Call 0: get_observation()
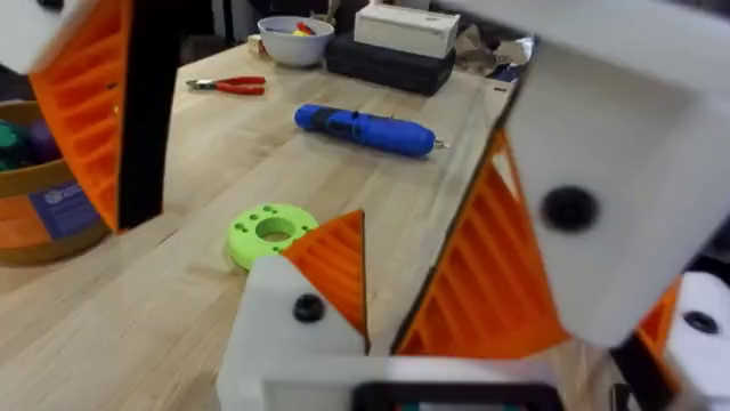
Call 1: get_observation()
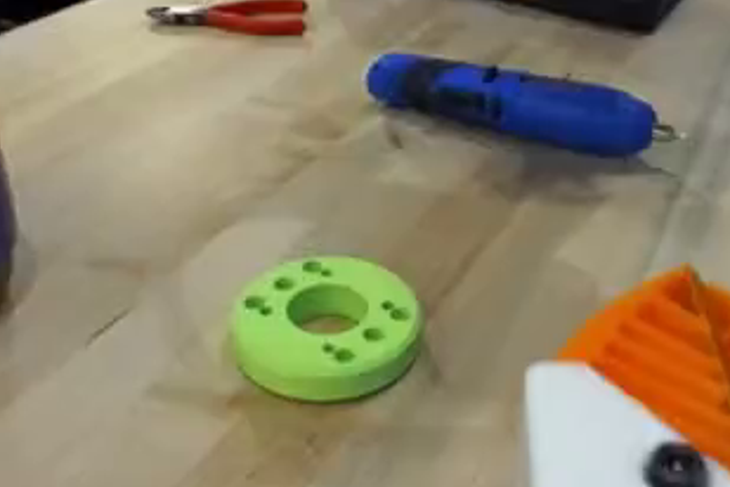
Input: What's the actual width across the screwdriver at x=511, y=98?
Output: 4.3 centimeters
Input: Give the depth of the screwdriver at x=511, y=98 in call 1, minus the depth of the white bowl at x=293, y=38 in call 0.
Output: -20.4 centimeters
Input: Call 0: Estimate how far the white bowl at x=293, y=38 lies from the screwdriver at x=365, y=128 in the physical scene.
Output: 32.5 centimeters
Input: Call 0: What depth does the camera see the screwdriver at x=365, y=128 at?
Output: 57.9 centimeters
